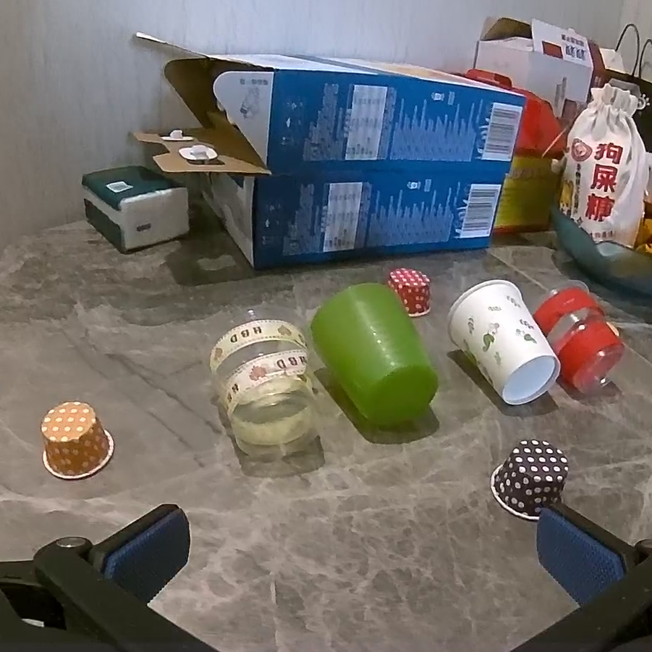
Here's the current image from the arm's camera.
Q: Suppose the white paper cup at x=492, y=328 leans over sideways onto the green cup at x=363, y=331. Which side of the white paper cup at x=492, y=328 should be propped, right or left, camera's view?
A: Left.
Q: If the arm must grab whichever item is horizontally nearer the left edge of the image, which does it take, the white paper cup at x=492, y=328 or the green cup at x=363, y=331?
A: The green cup.
